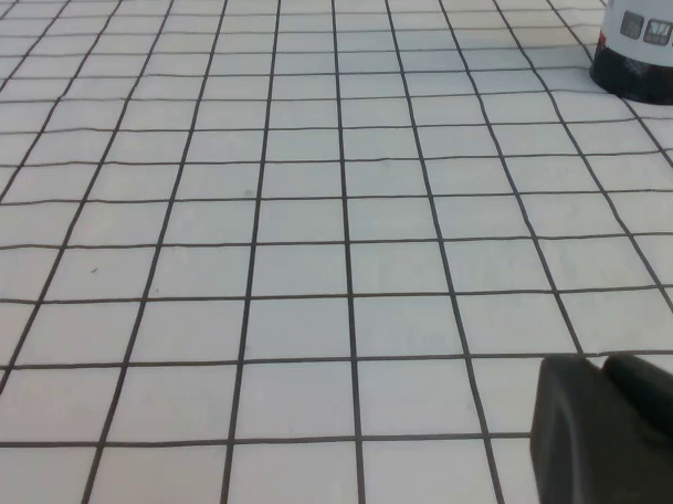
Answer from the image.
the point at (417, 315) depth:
306 millimeters
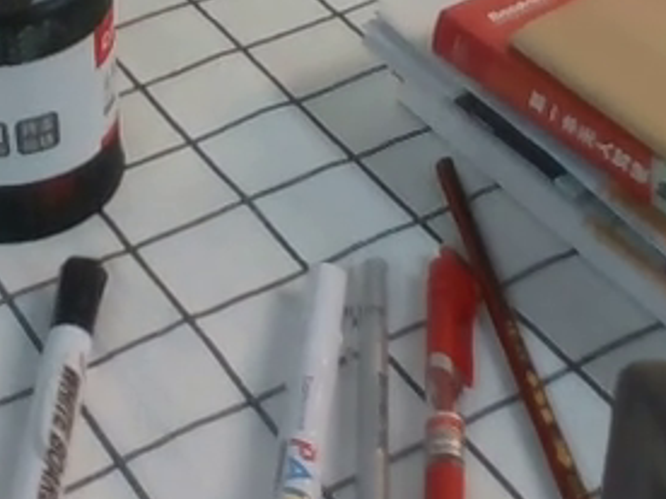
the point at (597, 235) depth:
487 millimeters
